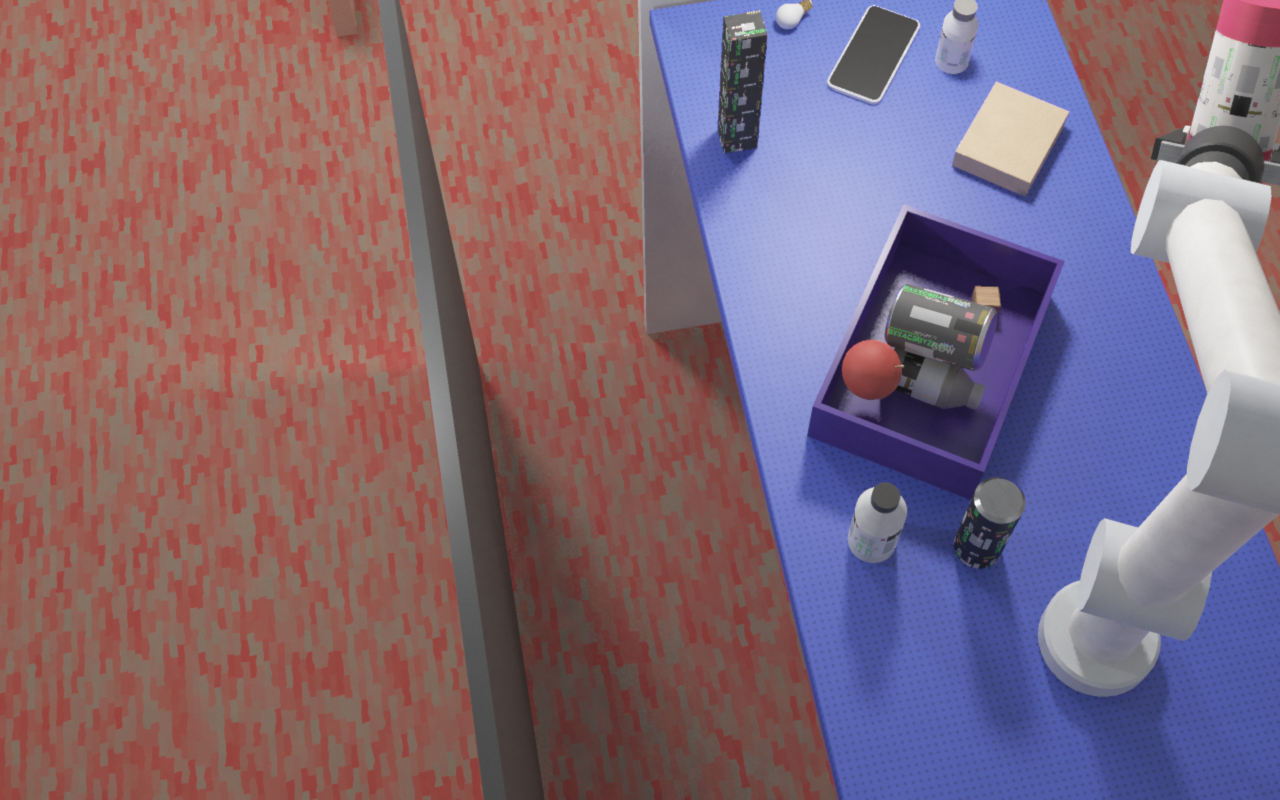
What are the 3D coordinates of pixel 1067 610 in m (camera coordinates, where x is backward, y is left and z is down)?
(-1.599, -0.456, 0.225)

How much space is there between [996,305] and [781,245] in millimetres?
273

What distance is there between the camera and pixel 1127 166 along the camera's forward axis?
300.7cm

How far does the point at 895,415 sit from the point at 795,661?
2.924ft

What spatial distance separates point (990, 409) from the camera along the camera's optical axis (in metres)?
1.750

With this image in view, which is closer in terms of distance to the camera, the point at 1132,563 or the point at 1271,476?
the point at 1271,476

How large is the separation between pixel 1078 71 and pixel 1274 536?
3.501ft

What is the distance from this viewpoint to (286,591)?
8.538 ft

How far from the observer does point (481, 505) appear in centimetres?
189.4

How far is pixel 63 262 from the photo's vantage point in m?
2.931

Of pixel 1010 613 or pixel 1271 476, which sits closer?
pixel 1271 476

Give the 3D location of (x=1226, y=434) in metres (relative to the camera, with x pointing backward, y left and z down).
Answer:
(-1.067, -0.418, 0.025)

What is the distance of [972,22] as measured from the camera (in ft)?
6.294

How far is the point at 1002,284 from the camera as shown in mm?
1831

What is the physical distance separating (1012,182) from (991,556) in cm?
52.1

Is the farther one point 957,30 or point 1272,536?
point 1272,536

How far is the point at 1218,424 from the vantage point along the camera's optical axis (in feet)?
3.557
